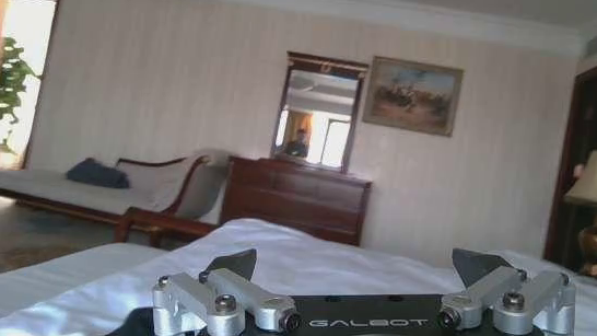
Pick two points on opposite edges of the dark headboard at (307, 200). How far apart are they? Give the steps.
Actual span ≈ 106.8 cm
Edge pixels: (227, 187), (364, 210)
Apparent span = sqrt((364 - 227)^2 + (210 - 187)^2) = 139 px
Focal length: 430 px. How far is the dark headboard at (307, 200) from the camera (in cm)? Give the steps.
Distance from the camera = focal length * actual span / apparent span = 430 * 106.8 / 139 = 330.4 cm
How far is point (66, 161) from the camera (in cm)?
388.9
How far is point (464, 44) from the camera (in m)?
3.62
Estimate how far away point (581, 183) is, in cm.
237.0
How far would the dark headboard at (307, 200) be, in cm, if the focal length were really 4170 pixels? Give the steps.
Distance from the camera = focal length * actual span / apparent span = 4170 * 106.8 / 139 = 3204.0 cm
